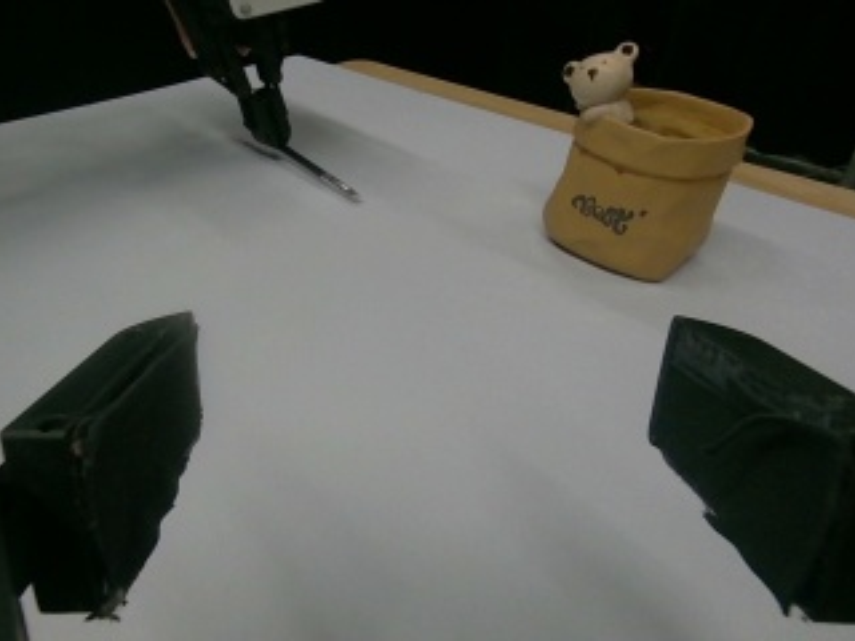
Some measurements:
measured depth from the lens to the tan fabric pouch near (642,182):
10.8 in
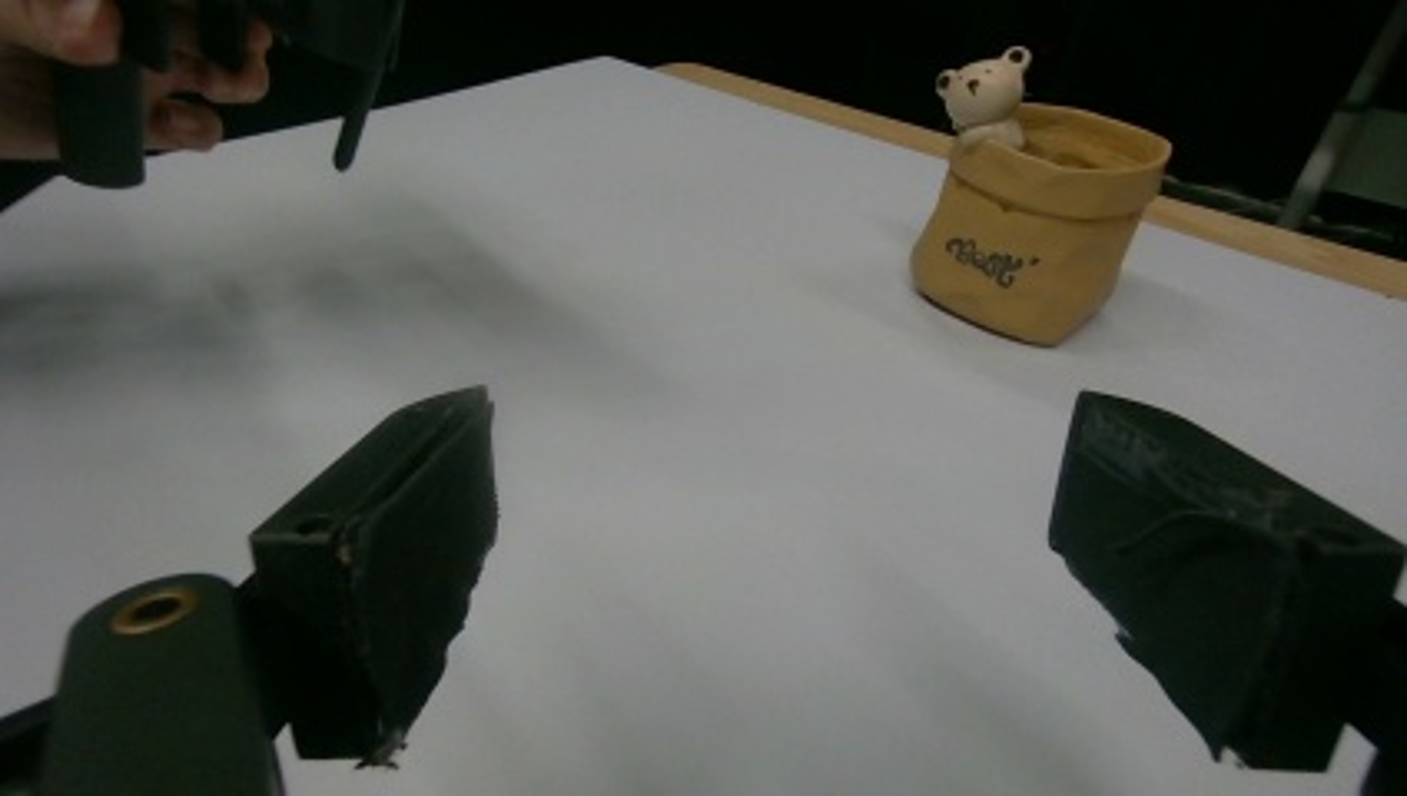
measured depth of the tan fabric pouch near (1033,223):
10.7 in
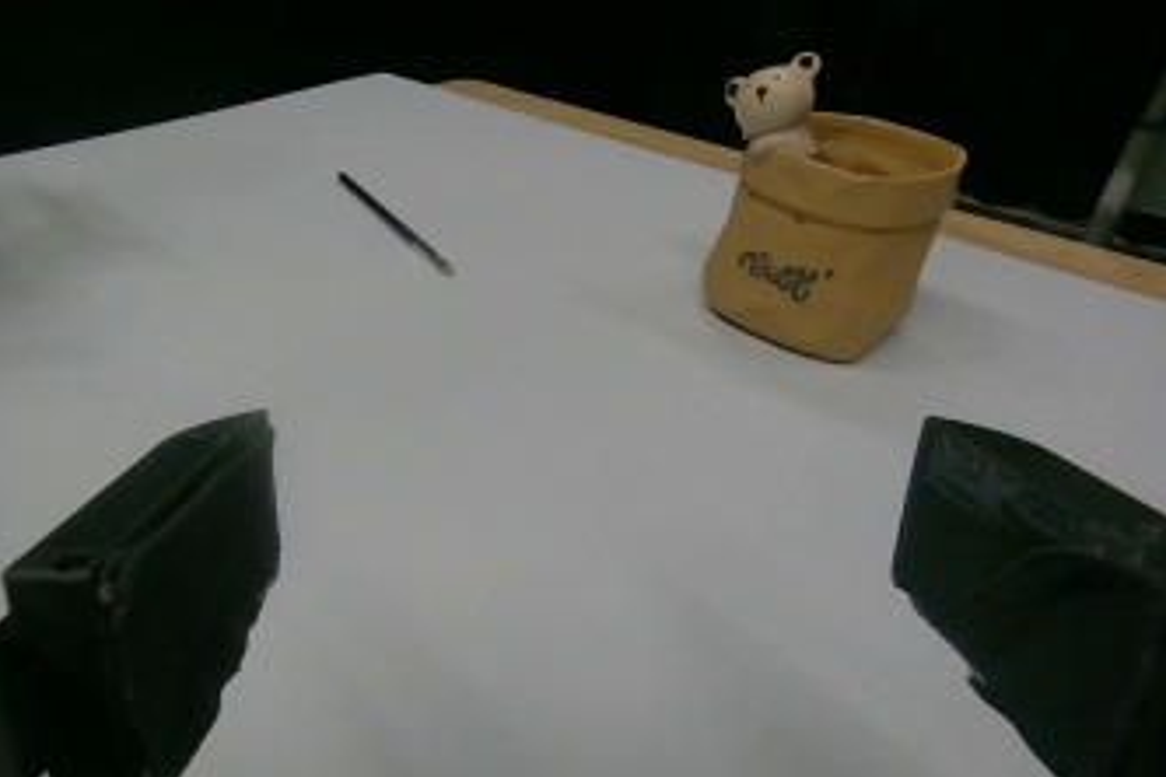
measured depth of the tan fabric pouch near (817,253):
11.1 in
